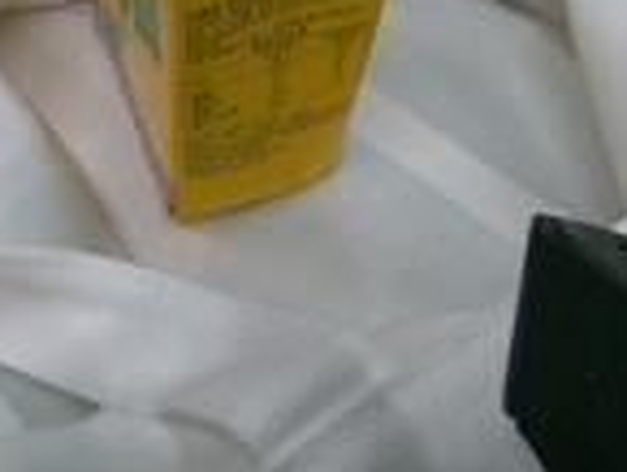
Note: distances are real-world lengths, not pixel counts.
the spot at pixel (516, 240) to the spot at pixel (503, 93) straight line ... 44 mm
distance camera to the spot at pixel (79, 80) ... 232 mm
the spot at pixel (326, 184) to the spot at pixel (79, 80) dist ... 67 mm
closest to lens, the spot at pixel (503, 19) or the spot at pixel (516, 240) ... The spot at pixel (516, 240)
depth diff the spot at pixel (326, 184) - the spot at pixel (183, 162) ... 36 mm
